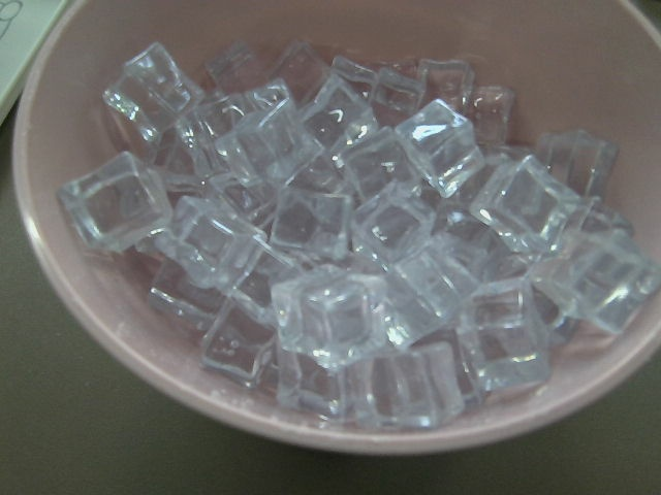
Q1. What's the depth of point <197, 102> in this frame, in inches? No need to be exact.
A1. That's 7 inches.

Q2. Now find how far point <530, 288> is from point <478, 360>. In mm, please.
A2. Roughly 28 millimeters in a straight line.

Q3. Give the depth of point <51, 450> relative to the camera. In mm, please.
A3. Roughly 185 millimeters from the viewpoint.

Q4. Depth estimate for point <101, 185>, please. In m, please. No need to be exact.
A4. 0.14 meters, roughly.

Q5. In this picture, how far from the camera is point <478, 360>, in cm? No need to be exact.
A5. Depth: 14 centimeters.

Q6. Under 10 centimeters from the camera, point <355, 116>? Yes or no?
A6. No

